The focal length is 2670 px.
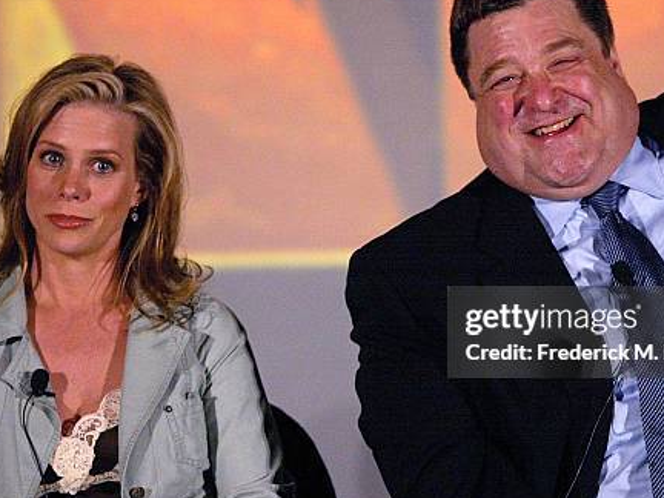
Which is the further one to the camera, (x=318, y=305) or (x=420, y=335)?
(x=318, y=305)

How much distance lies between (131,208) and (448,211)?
87 centimetres

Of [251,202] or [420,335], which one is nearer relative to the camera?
[420,335]

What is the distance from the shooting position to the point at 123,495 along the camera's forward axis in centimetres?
508

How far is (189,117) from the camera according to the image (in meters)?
6.31

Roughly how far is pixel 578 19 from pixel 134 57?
1.48 metres

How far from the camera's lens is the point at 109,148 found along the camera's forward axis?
550 cm

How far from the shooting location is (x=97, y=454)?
515 cm

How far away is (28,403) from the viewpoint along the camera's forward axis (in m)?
5.21

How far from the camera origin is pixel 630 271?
4.86 m

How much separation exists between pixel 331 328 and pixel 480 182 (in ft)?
4.15

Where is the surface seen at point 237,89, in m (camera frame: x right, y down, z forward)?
(-0.22, -0.38, 6.32)

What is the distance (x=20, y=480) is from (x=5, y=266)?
0.64 meters

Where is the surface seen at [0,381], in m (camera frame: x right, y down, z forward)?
(-0.65, 0.26, 5.25)

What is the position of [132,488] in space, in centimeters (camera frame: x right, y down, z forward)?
(-38, 45, 509)

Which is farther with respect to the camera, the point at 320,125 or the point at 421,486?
the point at 320,125

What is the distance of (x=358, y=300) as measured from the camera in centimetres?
499

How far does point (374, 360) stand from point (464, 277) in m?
0.23

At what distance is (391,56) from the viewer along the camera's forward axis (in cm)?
637

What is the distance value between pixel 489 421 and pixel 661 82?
1802 millimetres

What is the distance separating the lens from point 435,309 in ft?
16.1
